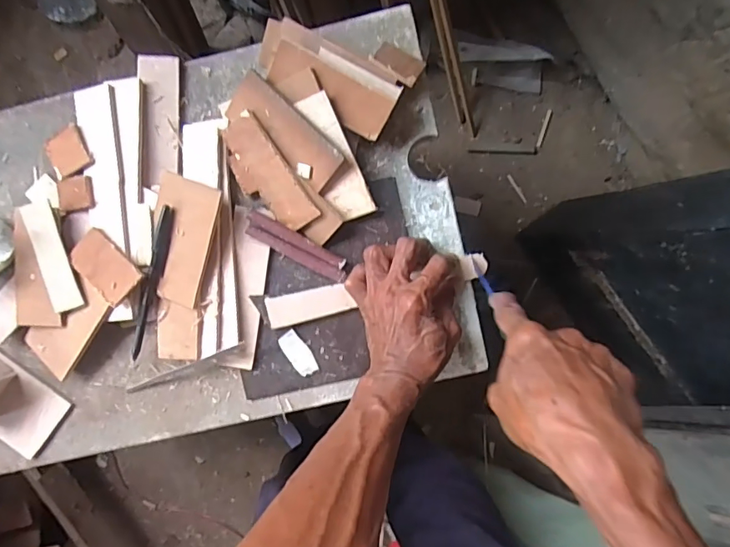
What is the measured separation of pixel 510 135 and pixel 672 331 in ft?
1.648

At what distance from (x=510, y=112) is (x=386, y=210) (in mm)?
643

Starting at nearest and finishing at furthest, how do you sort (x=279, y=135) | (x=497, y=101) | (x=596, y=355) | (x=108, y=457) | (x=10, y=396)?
(x=596, y=355) < (x=279, y=135) < (x=10, y=396) < (x=497, y=101) < (x=108, y=457)

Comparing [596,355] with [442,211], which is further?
[442,211]

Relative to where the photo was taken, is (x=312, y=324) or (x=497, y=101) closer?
(x=312, y=324)

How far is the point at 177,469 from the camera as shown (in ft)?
3.529

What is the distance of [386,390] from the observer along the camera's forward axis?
15.66 inches

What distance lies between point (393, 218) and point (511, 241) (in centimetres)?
61.9

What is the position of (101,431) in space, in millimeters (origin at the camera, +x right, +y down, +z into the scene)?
(-267, 160, 498)

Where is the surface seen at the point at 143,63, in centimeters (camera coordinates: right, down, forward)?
(-20.4, -19.2, 45.3)

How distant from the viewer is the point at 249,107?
0.435m

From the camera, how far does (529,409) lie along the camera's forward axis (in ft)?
0.973

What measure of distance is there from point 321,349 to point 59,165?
304mm

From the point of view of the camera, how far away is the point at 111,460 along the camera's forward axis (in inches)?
43.17

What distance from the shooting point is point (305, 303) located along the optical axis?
0.471 m

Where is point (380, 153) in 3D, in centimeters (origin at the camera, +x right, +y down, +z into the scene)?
(1.5, -11.3, 46.6)

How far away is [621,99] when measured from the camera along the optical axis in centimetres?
92.7

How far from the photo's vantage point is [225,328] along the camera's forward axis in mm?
466

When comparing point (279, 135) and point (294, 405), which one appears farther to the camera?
point (294, 405)

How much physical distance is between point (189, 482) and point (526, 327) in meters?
0.998

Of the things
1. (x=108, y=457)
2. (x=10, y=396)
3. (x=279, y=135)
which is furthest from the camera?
(x=108, y=457)

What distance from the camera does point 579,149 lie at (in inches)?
38.93

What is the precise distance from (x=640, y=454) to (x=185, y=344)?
371mm
